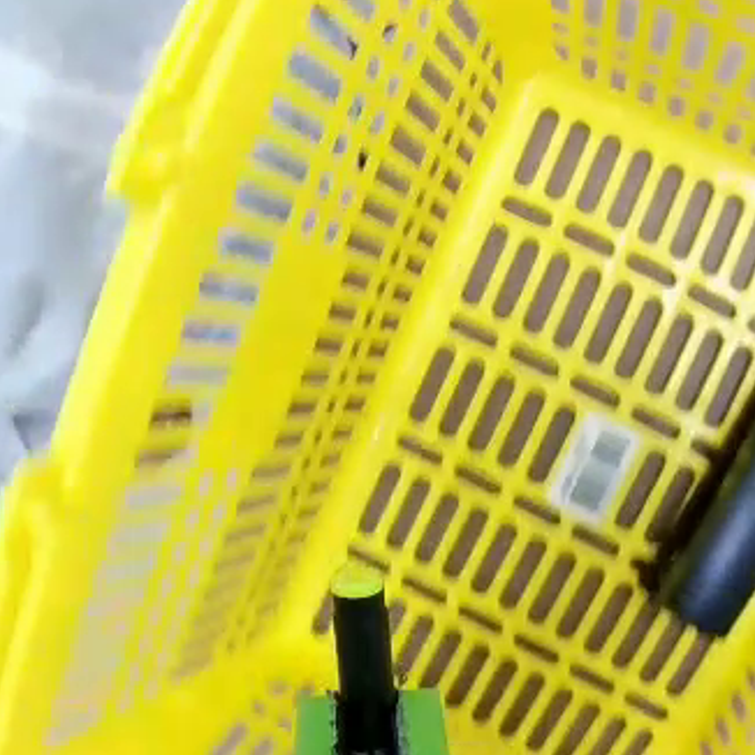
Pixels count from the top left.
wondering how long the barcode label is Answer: approximately 1.6 in
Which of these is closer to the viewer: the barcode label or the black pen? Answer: the black pen
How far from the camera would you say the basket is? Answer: approximately 12.7 in
